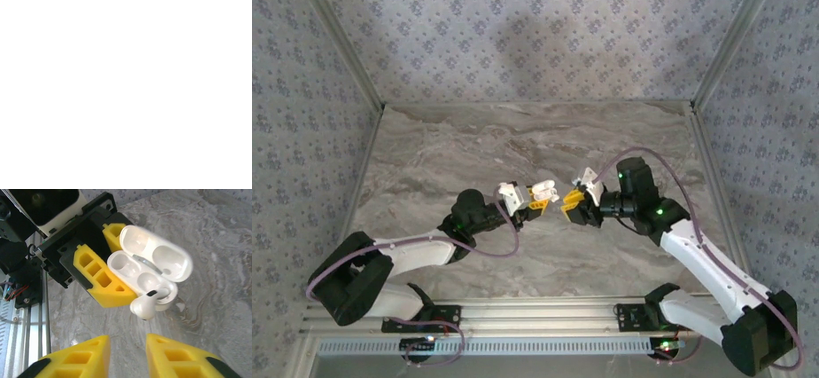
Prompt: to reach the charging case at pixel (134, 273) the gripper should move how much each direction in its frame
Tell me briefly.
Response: 0 cm right, 3 cm up and 3 cm forward to get there.

